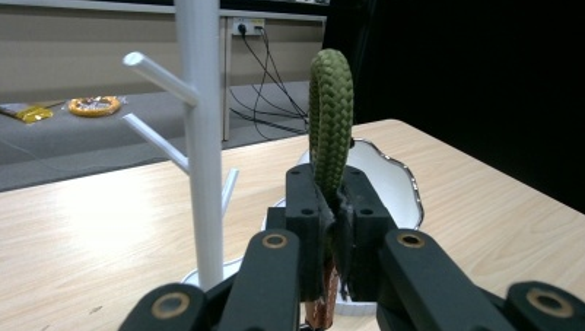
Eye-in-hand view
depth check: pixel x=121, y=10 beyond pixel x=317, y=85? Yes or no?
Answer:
yes
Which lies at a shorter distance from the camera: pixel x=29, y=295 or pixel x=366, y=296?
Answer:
pixel x=366, y=296
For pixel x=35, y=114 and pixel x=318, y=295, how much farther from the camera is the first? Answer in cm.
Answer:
172.4
